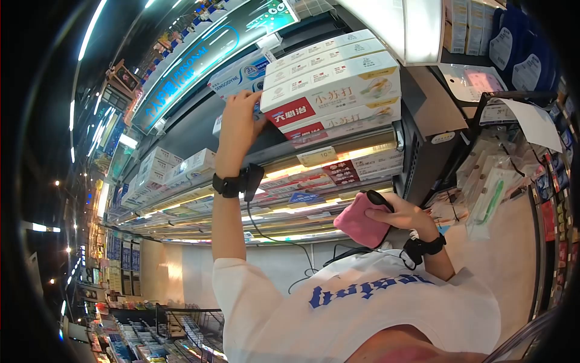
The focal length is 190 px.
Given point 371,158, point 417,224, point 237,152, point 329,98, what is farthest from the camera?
point 371,158

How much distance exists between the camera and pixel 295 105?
0.232 meters

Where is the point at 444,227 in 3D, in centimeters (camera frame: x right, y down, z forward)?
(60.9, 17.8, 61.2)

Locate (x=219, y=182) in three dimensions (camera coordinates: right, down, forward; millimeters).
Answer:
(-135, -6, 281)

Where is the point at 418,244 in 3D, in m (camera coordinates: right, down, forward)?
(0.258, 0.132, 0.344)

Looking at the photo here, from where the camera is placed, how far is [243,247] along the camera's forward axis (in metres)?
0.353

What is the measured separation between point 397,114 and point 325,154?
0.142 meters

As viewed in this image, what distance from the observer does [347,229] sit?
0.373 meters

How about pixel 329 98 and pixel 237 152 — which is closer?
pixel 329 98

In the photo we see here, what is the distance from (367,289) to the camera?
28.5cm

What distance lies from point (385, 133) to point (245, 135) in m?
0.231

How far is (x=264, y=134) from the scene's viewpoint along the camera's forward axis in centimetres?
38.3

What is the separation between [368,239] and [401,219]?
8.6 cm

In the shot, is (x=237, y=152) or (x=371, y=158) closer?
(x=237, y=152)

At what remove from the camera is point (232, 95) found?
318 millimetres

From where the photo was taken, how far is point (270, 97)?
0.232m

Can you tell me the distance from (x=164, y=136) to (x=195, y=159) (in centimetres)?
61.5

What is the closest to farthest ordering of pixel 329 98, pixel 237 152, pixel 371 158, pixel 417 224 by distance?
pixel 329 98, pixel 237 152, pixel 417 224, pixel 371 158

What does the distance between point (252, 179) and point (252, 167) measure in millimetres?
22

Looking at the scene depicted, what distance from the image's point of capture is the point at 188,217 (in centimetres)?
79.3

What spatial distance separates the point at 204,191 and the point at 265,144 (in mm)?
229

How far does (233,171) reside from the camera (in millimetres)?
284
